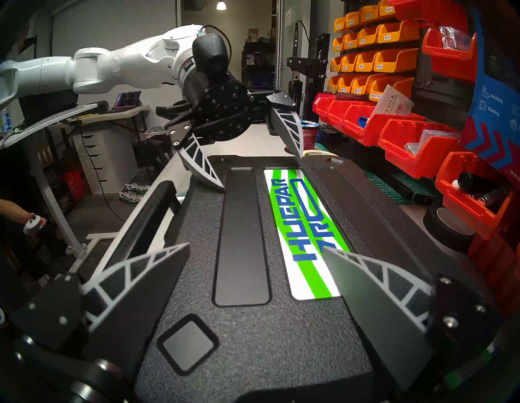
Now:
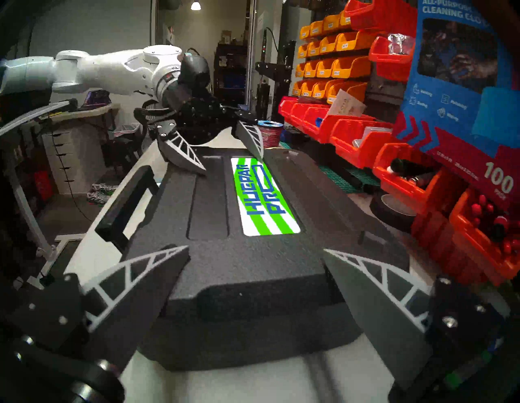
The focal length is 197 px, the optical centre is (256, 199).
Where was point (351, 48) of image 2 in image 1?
[394, 40]
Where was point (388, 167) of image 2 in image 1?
[454, 182]
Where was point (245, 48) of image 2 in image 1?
[272, 45]
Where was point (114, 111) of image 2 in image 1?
[145, 112]
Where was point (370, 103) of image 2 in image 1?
[418, 101]
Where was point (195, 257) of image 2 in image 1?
[231, 344]
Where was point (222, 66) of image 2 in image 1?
[250, 65]
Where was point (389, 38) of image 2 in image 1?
[441, 31]
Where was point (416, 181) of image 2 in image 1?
[485, 201]
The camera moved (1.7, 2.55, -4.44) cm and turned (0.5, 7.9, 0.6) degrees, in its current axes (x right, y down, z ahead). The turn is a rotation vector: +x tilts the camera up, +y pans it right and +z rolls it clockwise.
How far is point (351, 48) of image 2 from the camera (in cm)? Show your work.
Same point in image 1: (394, 40)
Lens distortion: too large to triangulate
Depth ≈ 45.7 cm
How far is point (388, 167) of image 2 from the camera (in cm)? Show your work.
Same point in image 1: (454, 182)
Lens distortion: too large to triangulate
Depth ≈ 27.9 cm
